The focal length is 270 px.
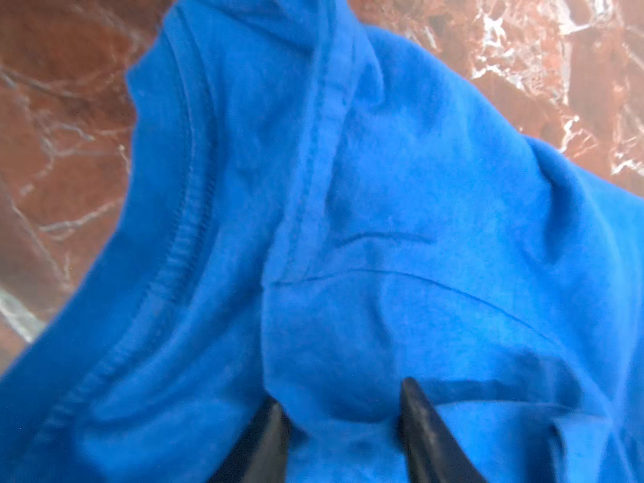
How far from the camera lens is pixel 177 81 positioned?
0.090 metres

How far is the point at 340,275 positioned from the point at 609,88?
17.3cm

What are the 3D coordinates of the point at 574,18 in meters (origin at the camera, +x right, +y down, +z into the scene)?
(0.131, -0.108, 0.128)

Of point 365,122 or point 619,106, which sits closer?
point 365,122

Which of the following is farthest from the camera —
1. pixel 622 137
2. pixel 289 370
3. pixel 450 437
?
pixel 622 137

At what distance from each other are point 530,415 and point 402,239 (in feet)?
0.273

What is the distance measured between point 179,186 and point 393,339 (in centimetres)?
8.7

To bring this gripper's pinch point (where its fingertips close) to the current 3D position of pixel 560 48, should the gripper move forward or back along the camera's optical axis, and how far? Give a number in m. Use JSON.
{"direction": "forward", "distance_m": 0.032}

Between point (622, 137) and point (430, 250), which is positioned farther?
point (622, 137)

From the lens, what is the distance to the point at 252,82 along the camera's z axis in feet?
0.304

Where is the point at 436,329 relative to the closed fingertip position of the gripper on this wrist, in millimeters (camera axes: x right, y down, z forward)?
(35, -19, 5)

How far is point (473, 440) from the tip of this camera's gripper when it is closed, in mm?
53

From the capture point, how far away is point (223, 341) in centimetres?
8.9

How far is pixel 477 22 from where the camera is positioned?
120mm

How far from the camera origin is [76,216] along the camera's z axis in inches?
3.78

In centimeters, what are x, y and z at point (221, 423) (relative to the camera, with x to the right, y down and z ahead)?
(-3.0, 5.2, 8.6)

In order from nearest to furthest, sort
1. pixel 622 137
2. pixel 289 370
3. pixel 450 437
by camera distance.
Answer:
pixel 450 437
pixel 289 370
pixel 622 137

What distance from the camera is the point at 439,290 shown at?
0.328ft

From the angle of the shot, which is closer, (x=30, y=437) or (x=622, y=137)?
(x=30, y=437)

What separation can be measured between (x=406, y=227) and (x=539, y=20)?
0.421ft

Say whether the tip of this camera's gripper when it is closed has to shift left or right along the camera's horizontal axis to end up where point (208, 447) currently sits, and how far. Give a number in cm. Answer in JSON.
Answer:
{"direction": "left", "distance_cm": 4.2}

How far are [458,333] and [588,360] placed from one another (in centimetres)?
6.3

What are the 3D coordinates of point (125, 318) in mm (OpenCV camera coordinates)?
(-59, 22, 87)

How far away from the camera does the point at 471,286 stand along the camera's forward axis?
4.03 inches

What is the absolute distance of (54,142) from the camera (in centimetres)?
9.6

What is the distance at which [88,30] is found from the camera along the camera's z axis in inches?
3.92

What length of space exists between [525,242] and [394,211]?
0.200 feet
